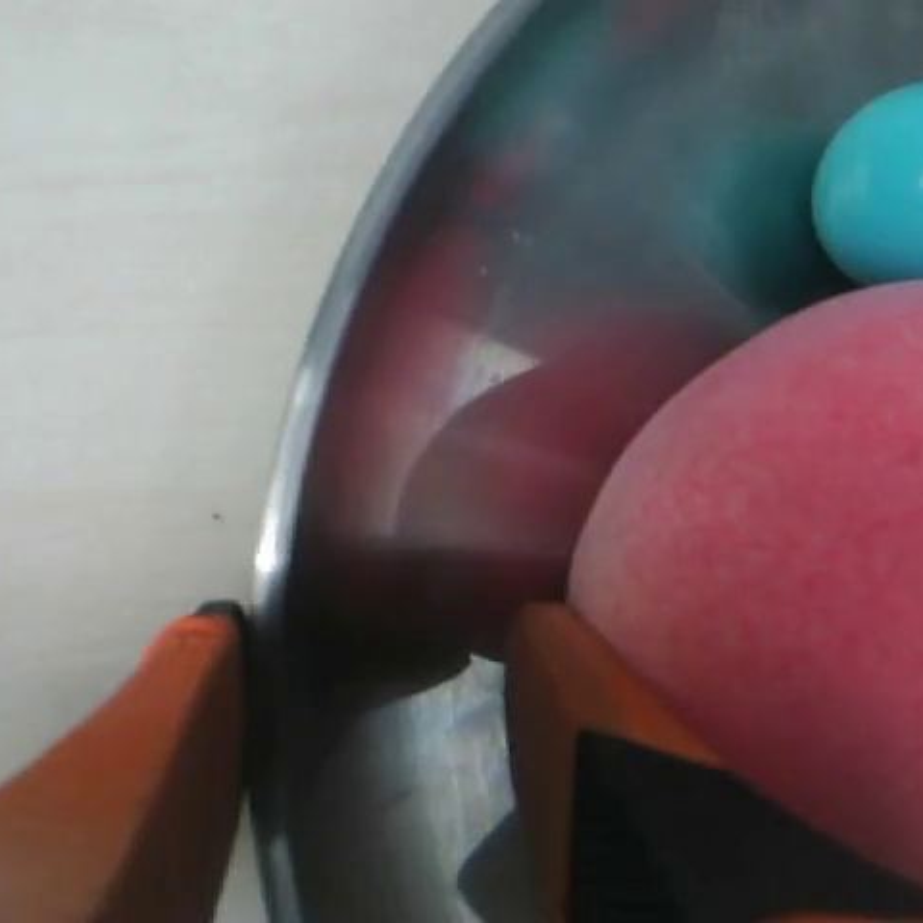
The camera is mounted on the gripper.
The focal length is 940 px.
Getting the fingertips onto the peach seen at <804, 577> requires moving forty-four millimetres to the right, twenty millimetres up and twelve millimetres back.
